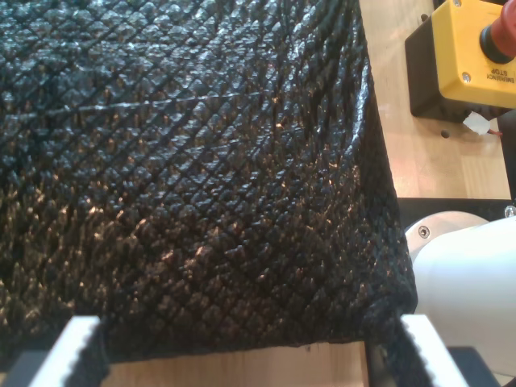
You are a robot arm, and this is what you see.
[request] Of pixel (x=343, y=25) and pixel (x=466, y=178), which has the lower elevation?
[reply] Pixel (x=466, y=178).
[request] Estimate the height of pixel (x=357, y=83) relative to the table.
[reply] 8.3 centimeters.
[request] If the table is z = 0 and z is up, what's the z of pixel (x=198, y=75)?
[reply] 9.3 centimeters.
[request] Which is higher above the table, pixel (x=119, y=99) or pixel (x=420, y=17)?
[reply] Pixel (x=119, y=99).
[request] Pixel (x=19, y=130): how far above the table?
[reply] 9.5 centimeters.
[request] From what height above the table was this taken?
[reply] 30.5 centimeters.
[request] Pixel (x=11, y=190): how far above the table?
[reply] 9.6 centimeters.
